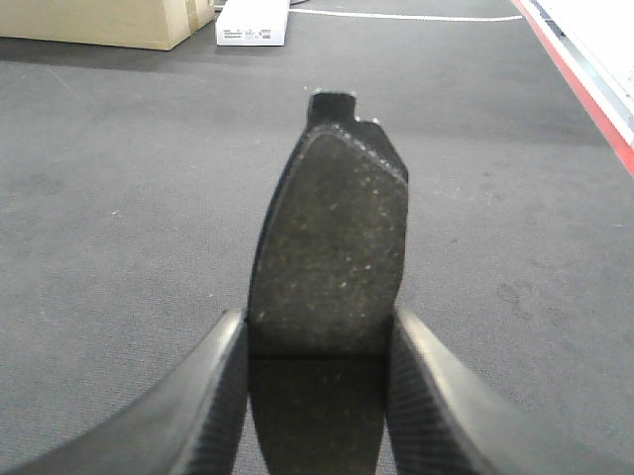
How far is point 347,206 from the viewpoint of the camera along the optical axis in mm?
111

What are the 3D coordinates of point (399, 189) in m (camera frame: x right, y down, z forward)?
(0.019, -0.007, 0.110)

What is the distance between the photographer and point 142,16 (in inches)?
38.07

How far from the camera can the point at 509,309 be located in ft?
1.462

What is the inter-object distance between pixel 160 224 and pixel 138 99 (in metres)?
0.357

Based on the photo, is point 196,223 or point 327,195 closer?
point 327,195

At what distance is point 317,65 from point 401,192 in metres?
0.886

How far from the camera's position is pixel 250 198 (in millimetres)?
585

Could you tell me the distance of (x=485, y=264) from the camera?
1.621 ft

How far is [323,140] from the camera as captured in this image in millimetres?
107

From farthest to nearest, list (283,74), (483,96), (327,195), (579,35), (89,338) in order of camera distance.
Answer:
(579,35) → (283,74) → (483,96) → (89,338) → (327,195)

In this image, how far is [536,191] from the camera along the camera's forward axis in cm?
60.3

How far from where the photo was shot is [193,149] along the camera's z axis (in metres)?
0.679

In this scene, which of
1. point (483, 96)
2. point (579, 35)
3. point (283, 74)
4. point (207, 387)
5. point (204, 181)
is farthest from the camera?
point (579, 35)

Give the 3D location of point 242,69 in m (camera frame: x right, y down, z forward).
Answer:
(-0.140, -0.287, 0.927)

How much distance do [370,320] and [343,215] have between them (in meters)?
0.027

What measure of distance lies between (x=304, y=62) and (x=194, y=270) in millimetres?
605

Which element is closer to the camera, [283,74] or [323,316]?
[323,316]

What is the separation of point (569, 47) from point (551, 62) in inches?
3.69

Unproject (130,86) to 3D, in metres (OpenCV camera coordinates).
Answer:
(-0.321, -0.234, 0.852)

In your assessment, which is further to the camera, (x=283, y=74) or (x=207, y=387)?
(x=283, y=74)

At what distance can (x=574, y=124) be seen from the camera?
75.2cm

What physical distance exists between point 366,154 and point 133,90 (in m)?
0.827
